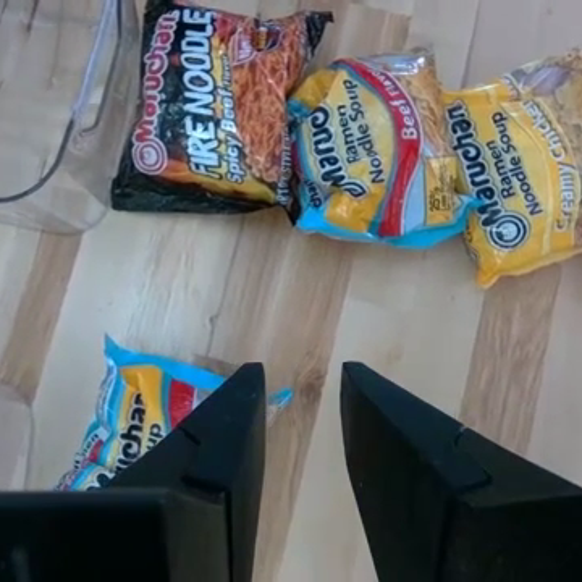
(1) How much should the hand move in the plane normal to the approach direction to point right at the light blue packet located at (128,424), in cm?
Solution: left 8.0 cm and down 11.1 cm
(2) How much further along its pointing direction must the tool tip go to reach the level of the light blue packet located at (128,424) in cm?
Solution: about 15.2 cm
